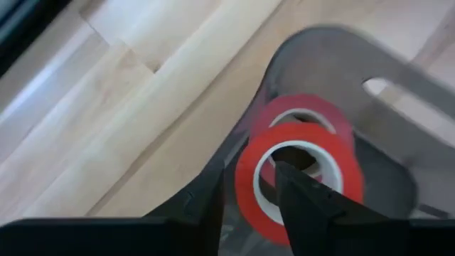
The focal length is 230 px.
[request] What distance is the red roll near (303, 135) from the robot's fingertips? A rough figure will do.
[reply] 0.04 m
